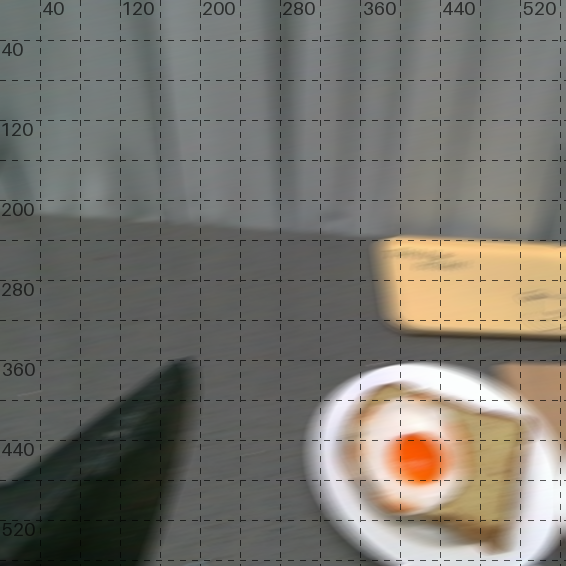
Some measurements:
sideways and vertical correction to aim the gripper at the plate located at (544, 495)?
5.7in right / 9.8in down.
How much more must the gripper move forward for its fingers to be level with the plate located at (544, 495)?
6.0in.
